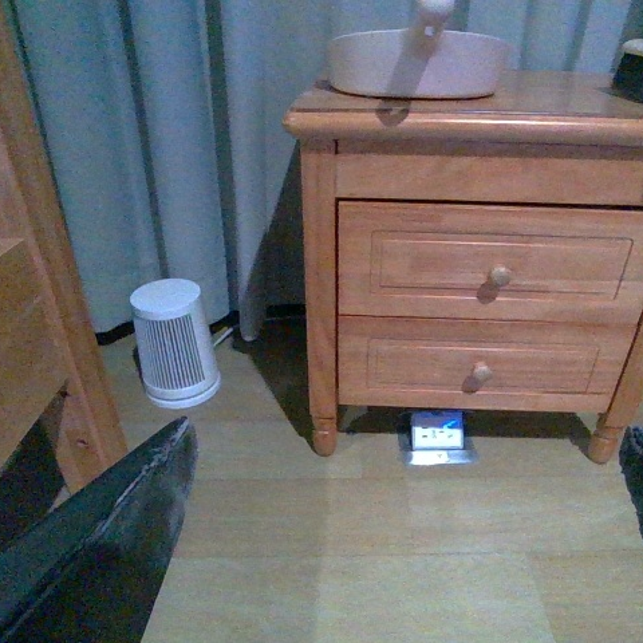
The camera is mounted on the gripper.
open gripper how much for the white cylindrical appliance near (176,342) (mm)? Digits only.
120
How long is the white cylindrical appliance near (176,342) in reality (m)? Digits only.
0.219
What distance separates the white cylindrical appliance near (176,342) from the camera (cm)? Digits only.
85.5
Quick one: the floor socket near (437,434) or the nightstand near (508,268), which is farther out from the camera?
floor socket
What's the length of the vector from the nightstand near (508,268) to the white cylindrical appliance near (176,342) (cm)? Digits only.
53.0
